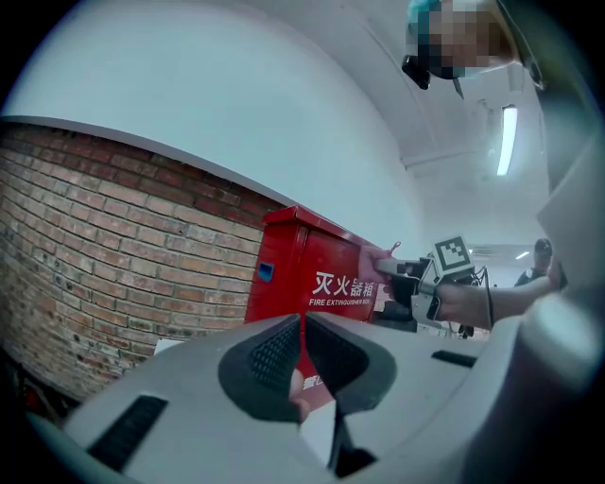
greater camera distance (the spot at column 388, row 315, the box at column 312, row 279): The spot at column 388, row 315.
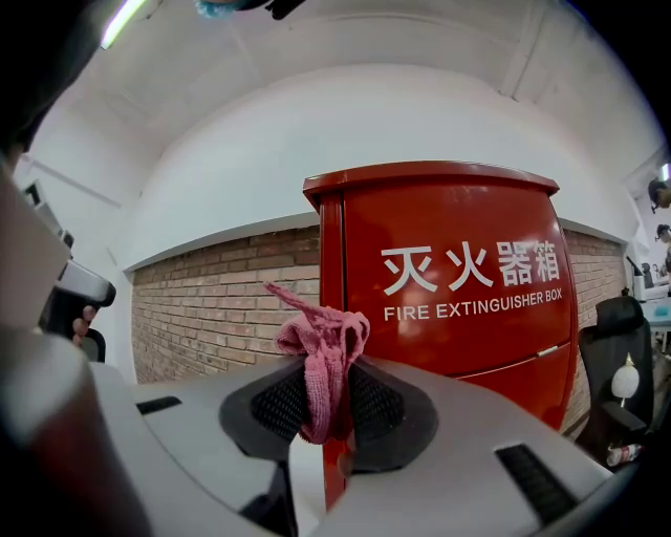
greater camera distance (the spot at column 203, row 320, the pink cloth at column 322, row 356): The spot at column 203, row 320.
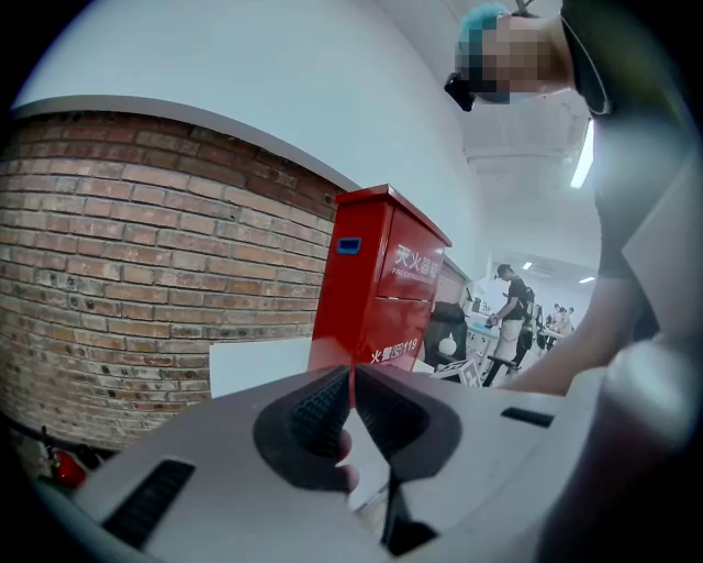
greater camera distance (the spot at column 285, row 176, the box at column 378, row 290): The spot at column 285, row 176.
